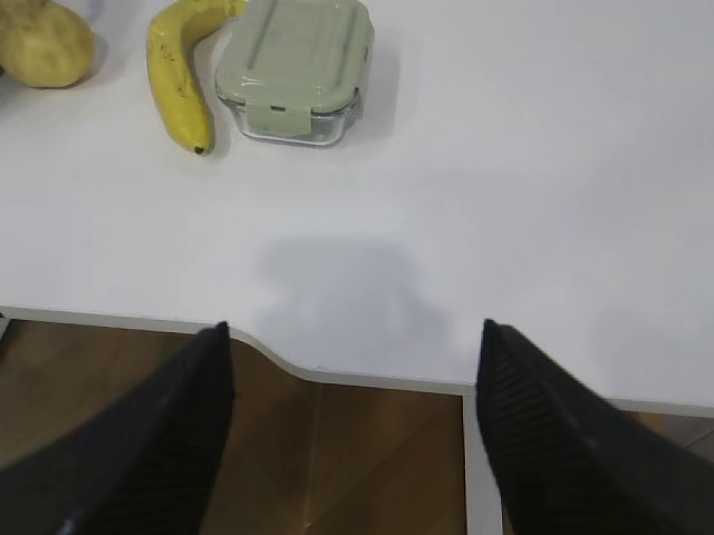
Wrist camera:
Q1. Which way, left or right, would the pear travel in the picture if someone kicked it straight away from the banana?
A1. Left.

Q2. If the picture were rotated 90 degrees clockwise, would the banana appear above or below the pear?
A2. Below.

